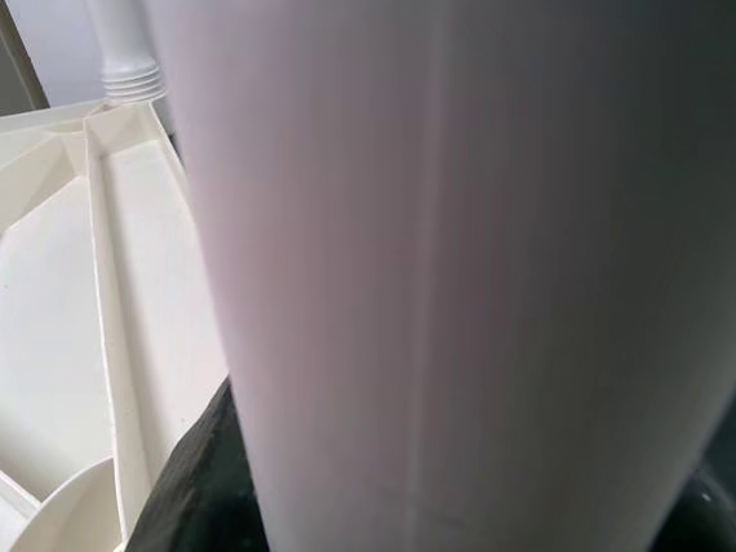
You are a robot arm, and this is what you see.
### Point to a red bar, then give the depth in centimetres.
I can't answer that: there isn't a red bar in the photo.

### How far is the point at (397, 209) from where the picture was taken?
approximately 4.6 cm

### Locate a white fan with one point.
There isn't a white fan in this view.

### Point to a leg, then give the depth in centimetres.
(465, 232), 4.6 cm

